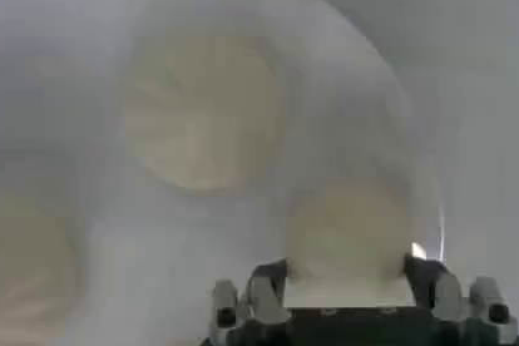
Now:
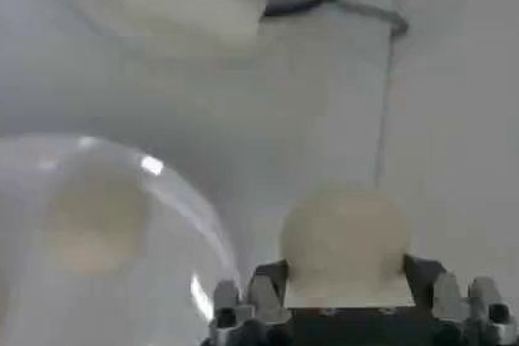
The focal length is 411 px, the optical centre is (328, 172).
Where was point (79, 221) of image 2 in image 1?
[161, 150]
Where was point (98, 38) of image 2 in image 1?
out of view
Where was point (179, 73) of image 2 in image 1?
out of view
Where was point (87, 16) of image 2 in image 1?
out of view
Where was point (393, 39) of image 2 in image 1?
out of view
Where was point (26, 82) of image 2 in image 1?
out of view
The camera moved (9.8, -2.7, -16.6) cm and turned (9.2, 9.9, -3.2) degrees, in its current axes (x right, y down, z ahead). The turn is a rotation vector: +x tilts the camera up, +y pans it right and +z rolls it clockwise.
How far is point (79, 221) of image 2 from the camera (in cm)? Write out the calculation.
Match in image 1: (161, 150)
Lens distortion: small
Without the rotation = (161, 150) rotated by (-9.2, -9.9, 3.2) degrees = (70, 205)
Disparity in y = 205 - 221 = -16 px
Pixels from centre = 205 - 172 = 33 px
Depth = (focal length × move down - pixels from centre × move ahead) / disparity = (411 × (-2.7) - 33 × (-16.6)) / (-16) = (-1109.7 - (-547.8)) / (-16) = -561.9 / (-16) = 35.1 cm
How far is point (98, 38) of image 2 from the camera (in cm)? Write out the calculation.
Match in image 1: out of view, so can't triangulate
Estimated depth ≈ 37.6 cm
